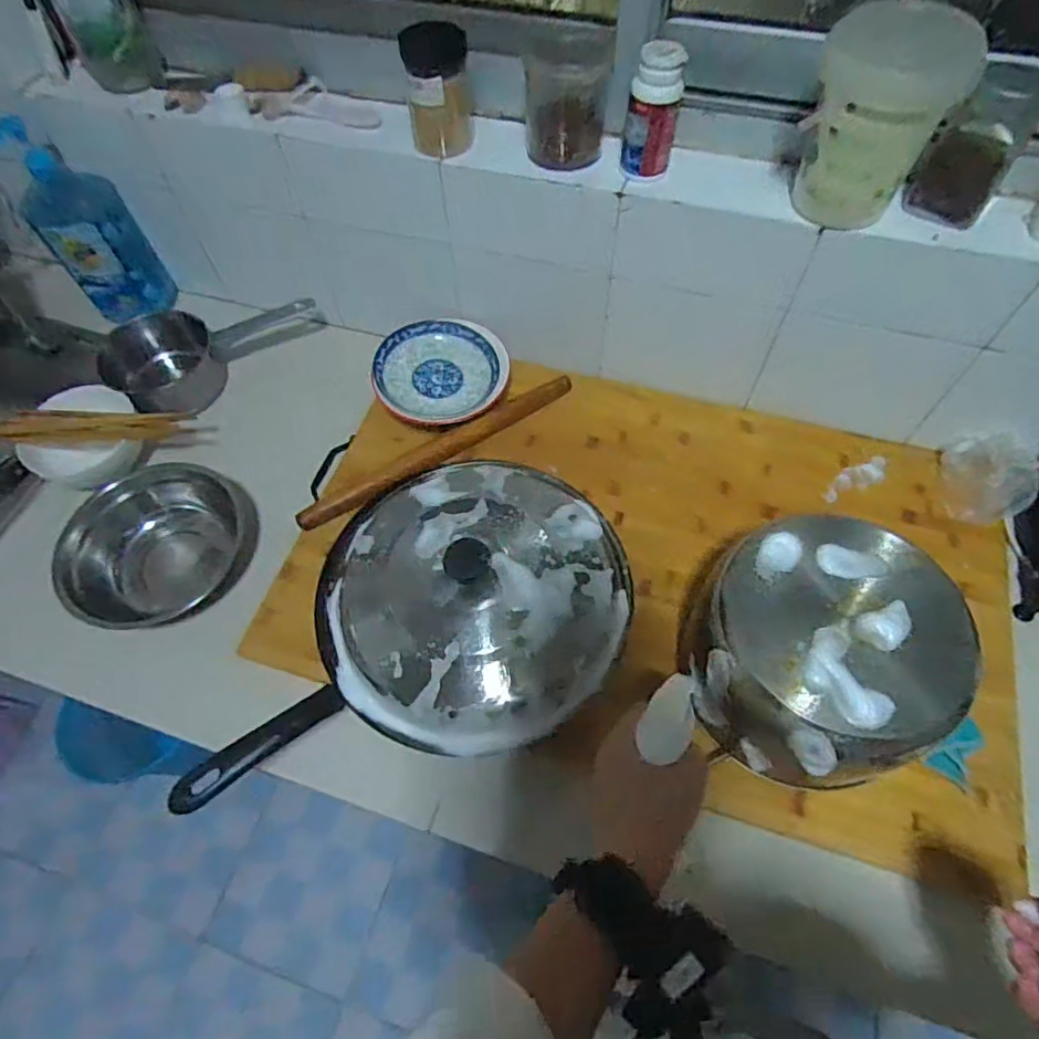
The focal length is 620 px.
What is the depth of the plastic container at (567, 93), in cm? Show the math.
Edges: (567, 33), (567, 171)
Real size ≈ 14.2 cm
Size in pixels = 171 - 33 = 138 px
Depth = focal length * real size / size in pixels = 620 * 14.2 / 138 = 63.8 cm
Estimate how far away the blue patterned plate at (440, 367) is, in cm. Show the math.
Edges: (370, 373), (509, 373)
Real size ≈ 18.4 cm
Size in pixels = 509 - 370 = 139 px
Depth = focal length * real size / size in pixels = 620 * 18.4 / 139 = 82.1 cm
